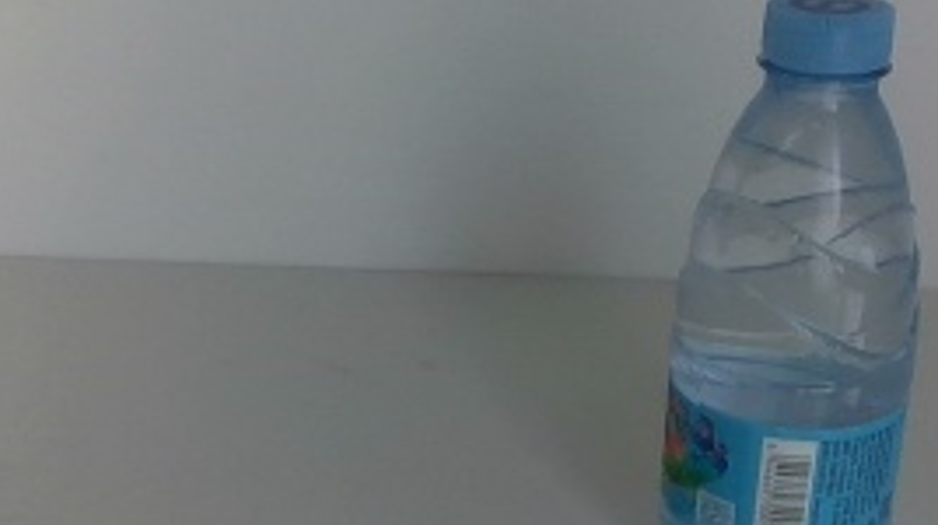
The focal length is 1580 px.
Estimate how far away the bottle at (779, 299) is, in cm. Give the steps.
True size ≈ 6.1 cm
Opposite edges: (681, 288), (914, 314)
Size in the image = sqrt((914 - 681)^2 + (314 - 288)^2) = 234 px
Distance = focal length * true size / size in the image = 1580 * 6.1 / 234 = 41.2 cm
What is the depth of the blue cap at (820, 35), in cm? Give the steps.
True size ≈ 3.0 cm
Opposite edges: (764, 35), (890, 35)
Size in the image = 890 - 764 = 126 px
Distance = focal length * true size / size in the image = 1580 * 3.0 / 126 = 37.6 cm
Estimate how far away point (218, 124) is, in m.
0.63
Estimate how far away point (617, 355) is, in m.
0.61
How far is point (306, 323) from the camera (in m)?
0.62
